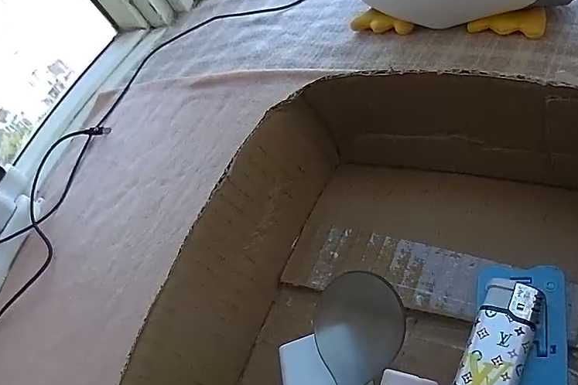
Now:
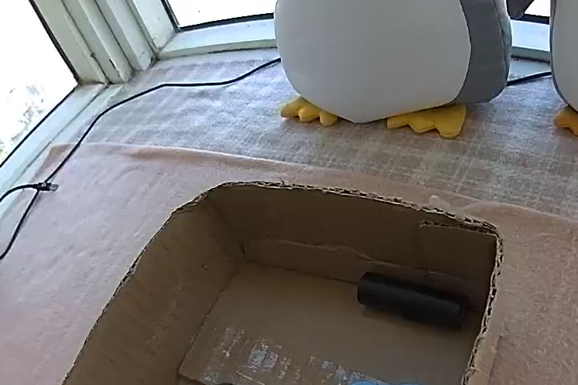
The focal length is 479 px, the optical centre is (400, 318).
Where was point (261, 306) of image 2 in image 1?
[367, 204]
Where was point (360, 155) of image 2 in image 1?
[446, 57]
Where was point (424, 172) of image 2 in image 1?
[516, 70]
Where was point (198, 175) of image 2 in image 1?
[271, 92]
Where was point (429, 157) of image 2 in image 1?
[517, 56]
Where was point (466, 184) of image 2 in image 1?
[560, 79]
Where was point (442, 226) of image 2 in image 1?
[571, 100]
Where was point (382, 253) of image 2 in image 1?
[500, 136]
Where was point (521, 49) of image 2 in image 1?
out of view
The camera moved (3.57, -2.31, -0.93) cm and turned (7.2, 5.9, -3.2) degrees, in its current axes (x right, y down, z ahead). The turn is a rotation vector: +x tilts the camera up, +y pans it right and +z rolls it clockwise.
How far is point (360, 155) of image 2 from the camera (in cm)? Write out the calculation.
Match in image 1: (446, 57)
Lens distortion: too large to triangulate
Depth by eye ≈ 31.7 cm
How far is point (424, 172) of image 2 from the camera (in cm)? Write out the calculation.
Match in image 1: (516, 70)
Lens distortion: too large to triangulate
Depth by eye ≈ 29.6 cm
